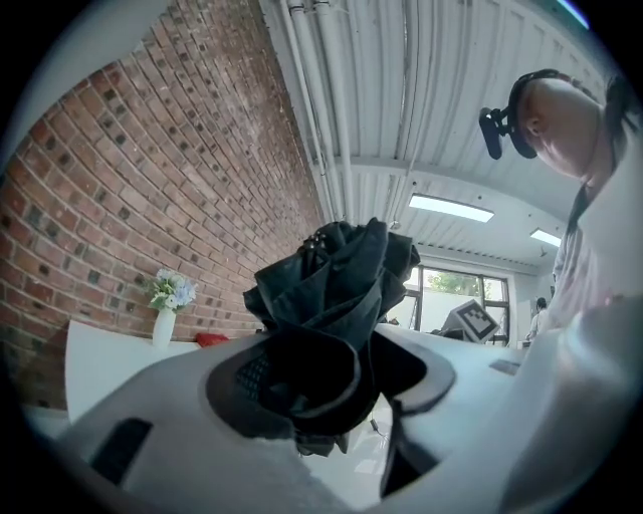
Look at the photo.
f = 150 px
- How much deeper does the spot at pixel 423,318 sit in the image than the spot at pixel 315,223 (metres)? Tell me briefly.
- By about 0.67 m.
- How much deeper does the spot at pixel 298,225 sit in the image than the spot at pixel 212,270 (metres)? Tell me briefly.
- By about 0.94 m.
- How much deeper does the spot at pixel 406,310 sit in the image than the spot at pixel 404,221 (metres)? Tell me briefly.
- By about 0.40 m.
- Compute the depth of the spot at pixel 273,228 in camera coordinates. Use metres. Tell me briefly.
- It's about 1.20 m away.
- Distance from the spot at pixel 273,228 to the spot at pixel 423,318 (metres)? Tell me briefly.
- Approximately 3.41 m.
